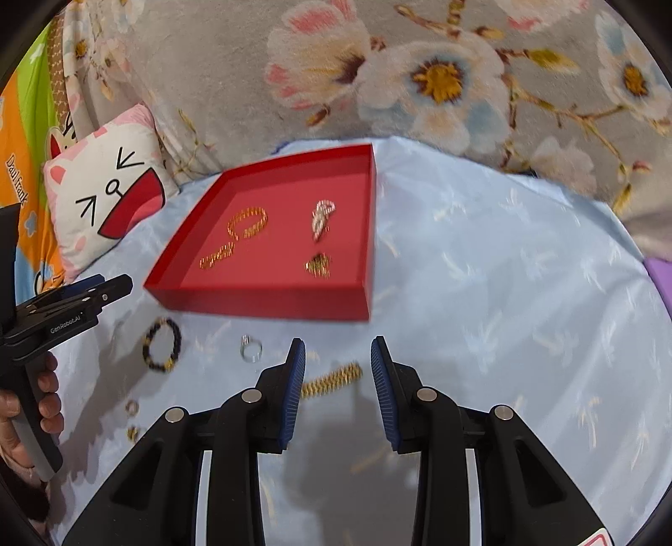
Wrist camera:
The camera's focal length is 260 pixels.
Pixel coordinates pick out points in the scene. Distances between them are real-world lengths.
- Measure the straight-line distance from the spot at pixel (x=510, y=216) to the spot at pixel (x=335, y=348).
- approx. 24.1 cm
- Is the spot at pixel (x=335, y=348) more distant from the camera than 50 cm? (Y/N)
- N
- Under 60 cm from the camera, the spot at pixel (x=485, y=184)? (Y/N)
- Y
- The spot at pixel (x=502, y=253): more than 38 cm from the lens or not? (Y/N)
- N
- So how far away from us is the spot at pixel (x=319, y=271) in this picture?
- approx. 25.7 cm
- Depth-wise, the spot at pixel (x=148, y=420) or the spot at pixel (x=352, y=229): which comes first?
- the spot at pixel (x=148, y=420)
- Please tell me the depth of the spot at pixel (x=510, y=216) as seen from the camera.
- approx. 24.4 cm
- Distance, the spot at pixel (x=148, y=420) to the spot at pixel (x=485, y=184)?
- approx. 45.9 cm
